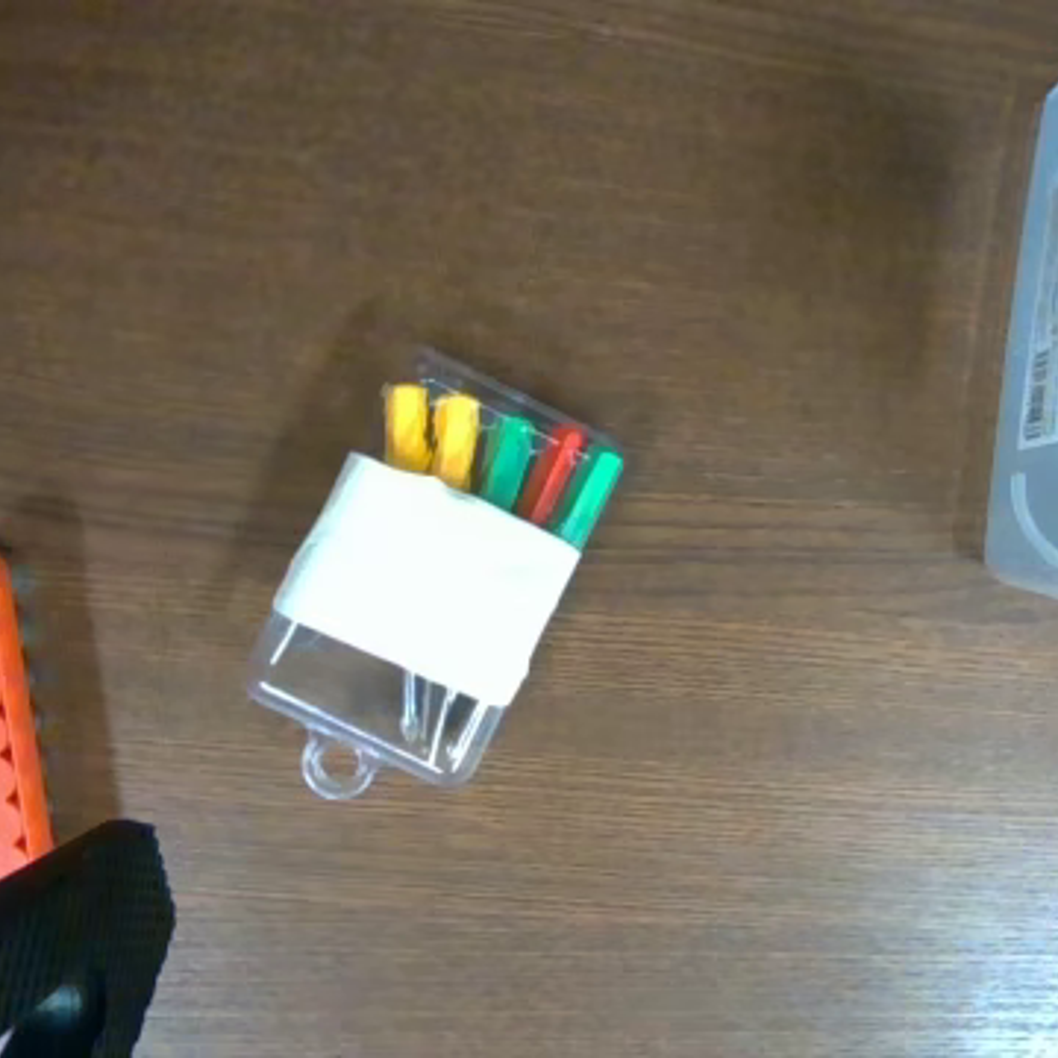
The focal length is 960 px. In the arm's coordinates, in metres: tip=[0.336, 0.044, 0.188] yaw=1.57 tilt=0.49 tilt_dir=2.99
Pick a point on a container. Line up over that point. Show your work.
Container: at (442, 548)
Going straight down, the gripper lands at: (569, 656)
Gap right in the picture ~ -0.036 m
Gap up in the picture ~ 0.033 m
Picture right, in the arm's axes = (cos(yaw), sin(yaw)) = (cos(1.57), sin(1.57)) = (0.001, 1.000)
Picture up, in the arm's axes = (-sin(yaw), cos(yaw)) = (-1.000, 0.001)
Move = gap right * picture right + gap up * picture up = -0.036 * (0.001, 1.000) + 0.033 * (-1.000, 0.001) = (-0.033, -0.036) m
Target = tip + move = (0.336, 0.044) + (-0.033, -0.036) = (0.303, 0.008) m
Distance to move = sqrt((-0.033)**2 + (-0.036)**2) = 0.049 m
Lined up before the move (within 0.02 m)? 0.049 >= 0.02, so no
